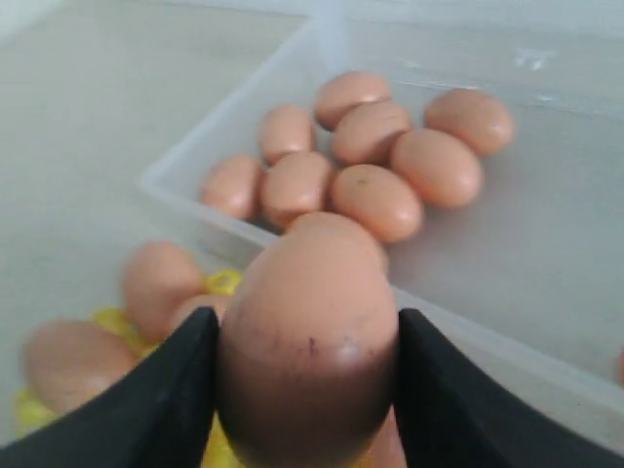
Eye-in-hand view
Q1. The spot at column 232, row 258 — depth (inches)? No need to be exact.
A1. Estimated at 12 in.

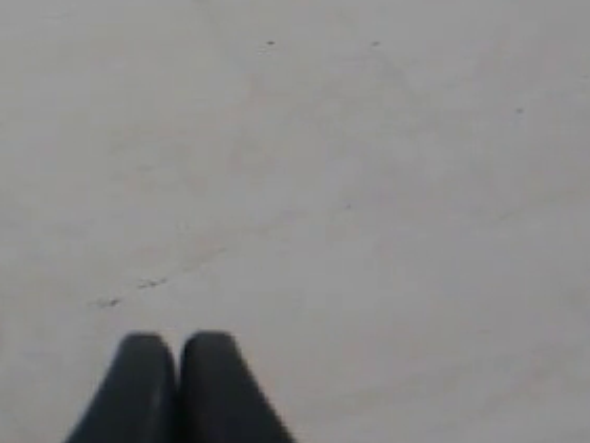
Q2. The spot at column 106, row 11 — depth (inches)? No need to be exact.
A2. Estimated at 18 in.

